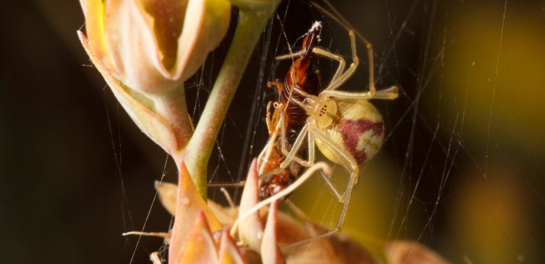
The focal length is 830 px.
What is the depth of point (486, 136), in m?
0.085
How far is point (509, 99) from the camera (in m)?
0.084
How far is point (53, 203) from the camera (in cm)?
8.4
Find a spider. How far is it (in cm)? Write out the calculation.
Location: (336, 124)
Endpoints: (318, 237), (351, 29)
Apparent size = sqrt((351 - 318)**2 + (237 - 29)**2) = 211 px
Actual size ~ 1.8 cm
Depth = focal length * actual size / apparent size = 830 * 1.8 / 211 = 7.1 cm
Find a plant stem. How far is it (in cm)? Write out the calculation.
Location: (223, 93)
Endpoints: (191, 177), (275, 0)
Apparent size = sqrt((275 - 191)**2 + (177 - 0)**2) = 196 px
Actual size ~ 1.1 cm
Depth = focal length * actual size / apparent size = 830 * 1.1 / 196 = 4.7 cm
